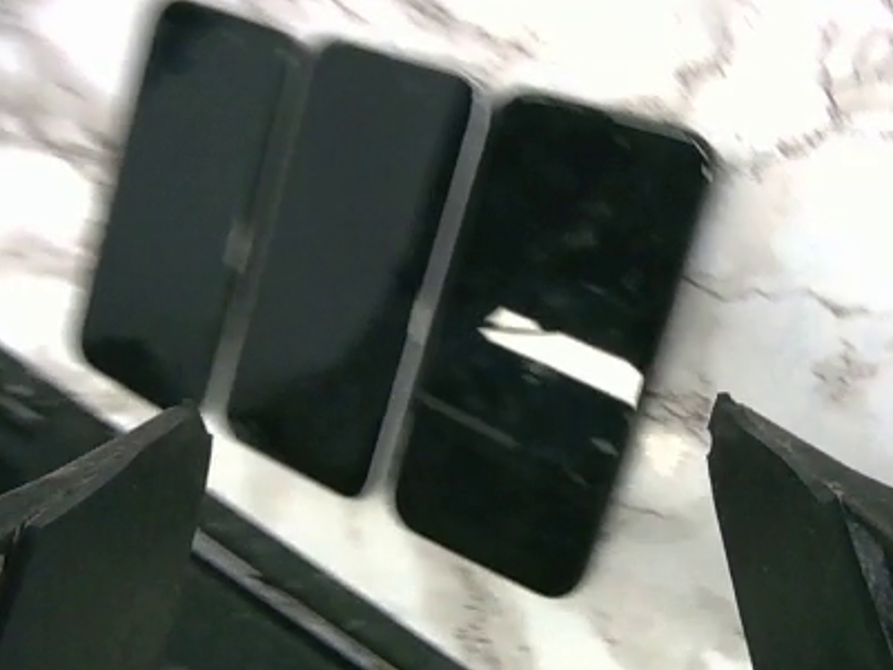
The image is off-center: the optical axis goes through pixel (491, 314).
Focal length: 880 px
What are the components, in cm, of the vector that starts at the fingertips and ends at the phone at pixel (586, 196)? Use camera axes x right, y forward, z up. (3.4, 10.7, 5.4)
